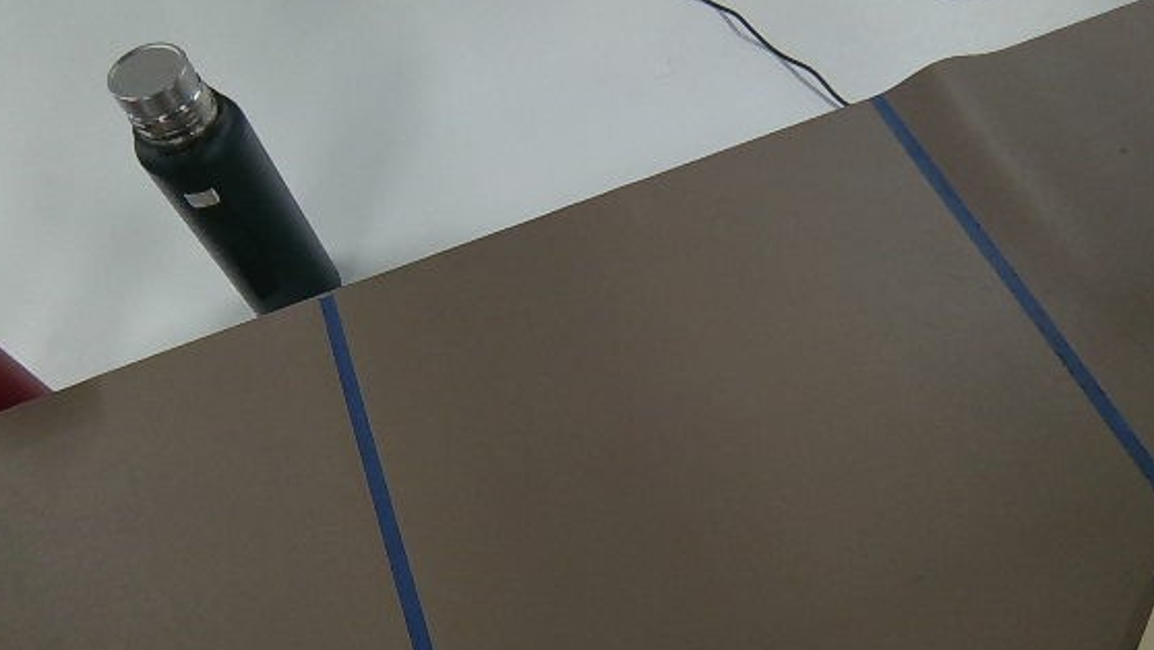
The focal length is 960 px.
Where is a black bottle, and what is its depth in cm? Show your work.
Pixel: (224, 185)
Edge pixels: (177, 211), (261, 147)
Size in the image = √((261 − 177)² + (211 − 147)²) = 106 px
Real size ≈ 6.7 cm
Depth = focal length × real size ÷ size in the image = 960 × 6.7 ÷ 106 = 60.7 cm
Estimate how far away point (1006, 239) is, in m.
0.605
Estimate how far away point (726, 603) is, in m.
0.511
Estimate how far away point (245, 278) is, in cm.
67.1
